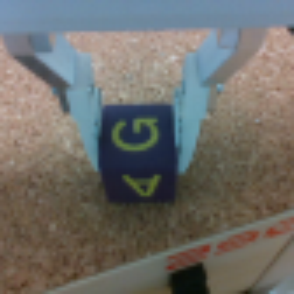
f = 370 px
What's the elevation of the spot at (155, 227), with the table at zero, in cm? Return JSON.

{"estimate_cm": 0.0}

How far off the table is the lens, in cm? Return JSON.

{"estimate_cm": 17.2}

